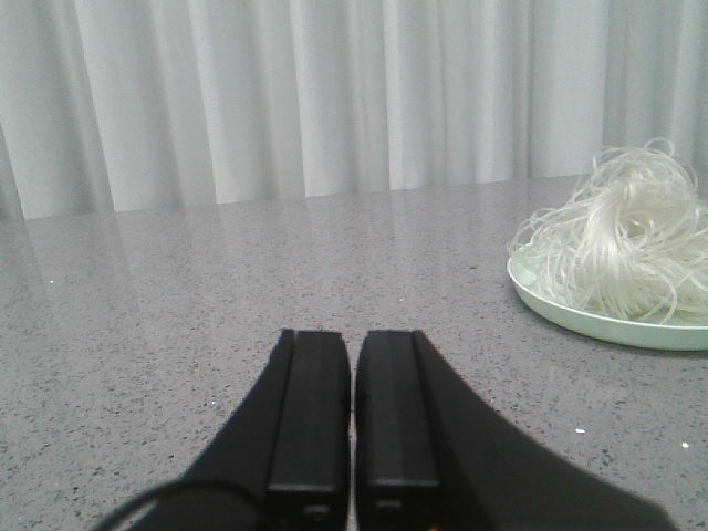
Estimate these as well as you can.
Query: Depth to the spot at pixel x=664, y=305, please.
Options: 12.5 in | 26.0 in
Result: 12.5 in
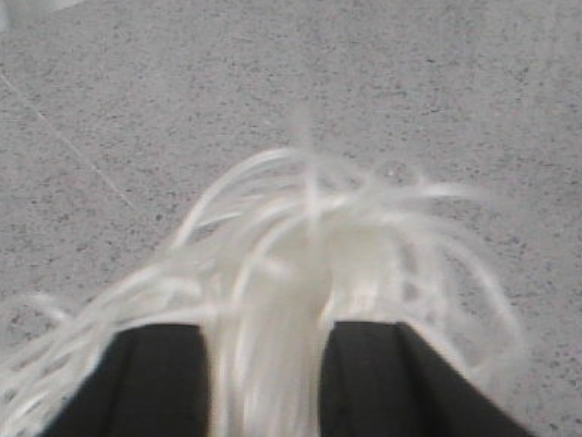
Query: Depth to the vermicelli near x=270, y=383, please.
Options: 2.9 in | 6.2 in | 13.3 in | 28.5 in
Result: 6.2 in
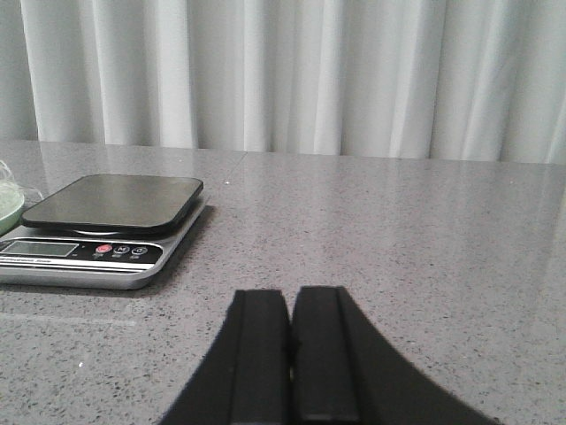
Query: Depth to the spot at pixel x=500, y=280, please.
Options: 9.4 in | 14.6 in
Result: 14.6 in
